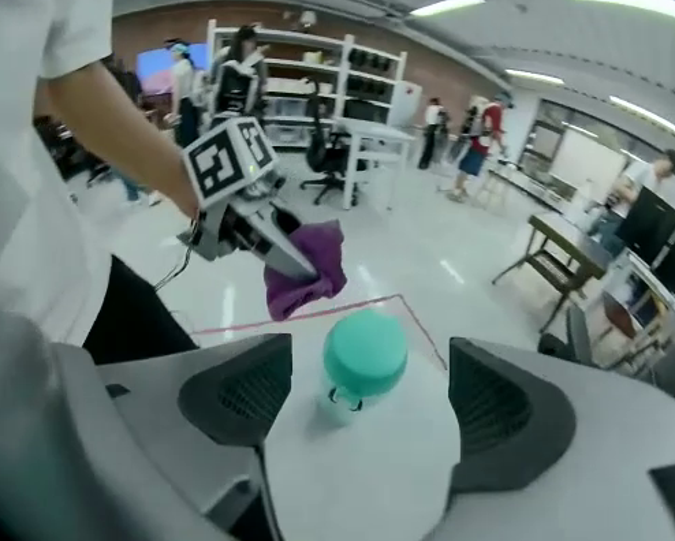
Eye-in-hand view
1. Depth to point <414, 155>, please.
12.3 ft
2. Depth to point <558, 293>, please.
4.5 ft
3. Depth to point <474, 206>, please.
8.3 ft
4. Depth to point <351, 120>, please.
6.0 ft
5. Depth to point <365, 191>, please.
7.8 ft
